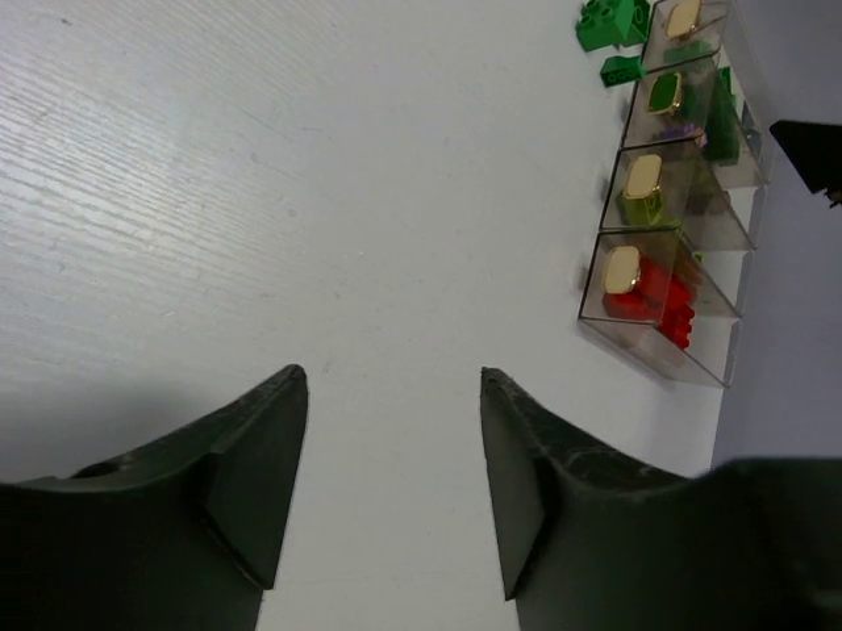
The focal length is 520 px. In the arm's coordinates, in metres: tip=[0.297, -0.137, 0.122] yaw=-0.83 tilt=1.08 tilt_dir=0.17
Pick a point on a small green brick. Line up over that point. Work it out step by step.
Small green brick: at (619, 71)
Where the gripper would land: (224, 350)
Gap right in the image ~ 0.318 m
Gap up in the image ~ 0.208 m
Image right, in the arm's axes = (cos(yaw), sin(yaw)) = (cos(-0.83), sin(-0.83)) = (0.675, -0.738)
Image up, in the arm's axes = (-sin(yaw), cos(yaw)) = (0.738, 0.675)
Move = gap right * image right + gap up * image up = 0.318 * (0.675, -0.738) + 0.208 * (0.738, 0.675) = (0.368, -0.094) m
Target = tip + move = (0.297, -0.137) + (0.368, -0.094) = (0.665, -0.231) m
Length of the move = sqrt(0.368**2 + (-0.094)**2) = 0.380 m
Lined up to begin with (within 0.02 m)? 0.380 >= 0.02, so no
